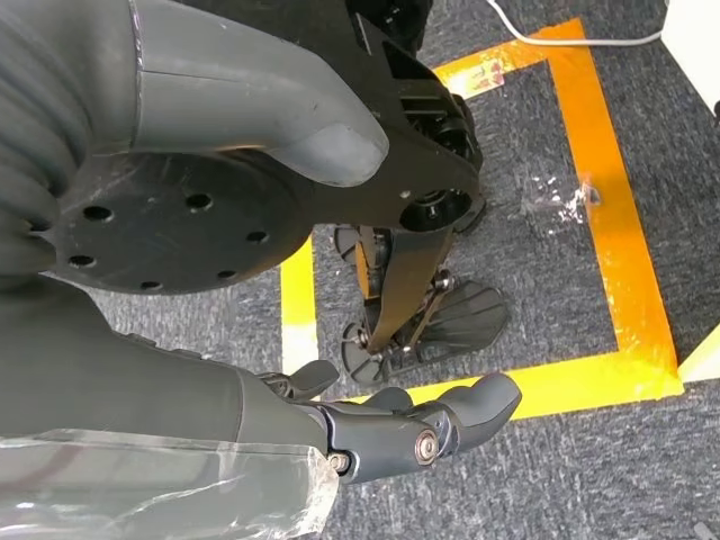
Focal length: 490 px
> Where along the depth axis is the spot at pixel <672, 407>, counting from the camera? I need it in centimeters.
55
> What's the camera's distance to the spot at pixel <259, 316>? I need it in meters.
0.87
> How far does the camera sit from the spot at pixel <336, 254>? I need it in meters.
0.84
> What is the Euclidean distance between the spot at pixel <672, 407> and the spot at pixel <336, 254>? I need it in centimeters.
54
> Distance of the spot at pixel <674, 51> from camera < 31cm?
No
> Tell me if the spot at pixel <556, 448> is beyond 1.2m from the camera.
No
